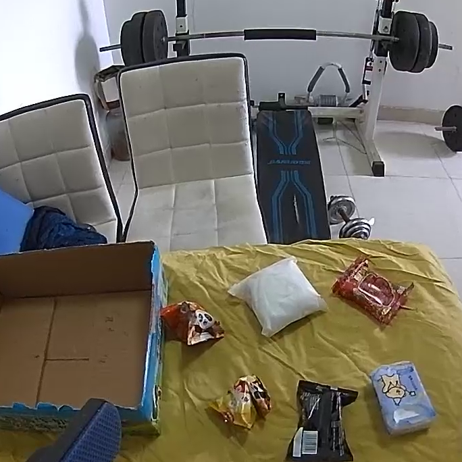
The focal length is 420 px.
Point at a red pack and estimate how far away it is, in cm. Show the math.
Pixel: (373, 290)
Opposite edges: (345, 271), (402, 308)
Apparent span = √((402 - 345)² + (308 - 271)²) = 68 px
Actual span ≈ 10.9 cm
Depth = focal length × actual span / apparent span = 420 × 10.9 / 68 = 67.3 cm
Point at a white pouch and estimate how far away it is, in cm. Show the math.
Pixel: (278, 294)
Opposite edges: (259, 268), (292, 323)
Apparent span = √((292 - 259)² + (323 - 268)²) = 64 px
Actual span ≈ 10.2 cm
Depth = focal length × actual span / apparent span = 420 × 10.2 / 64 = 66.9 cm
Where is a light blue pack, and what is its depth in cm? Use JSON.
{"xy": [400, 397], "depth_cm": 52.6}
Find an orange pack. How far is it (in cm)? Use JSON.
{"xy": [192, 323], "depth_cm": 58.0}
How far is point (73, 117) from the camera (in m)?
0.97
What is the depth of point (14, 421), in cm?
45.9
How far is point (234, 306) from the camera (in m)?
0.66
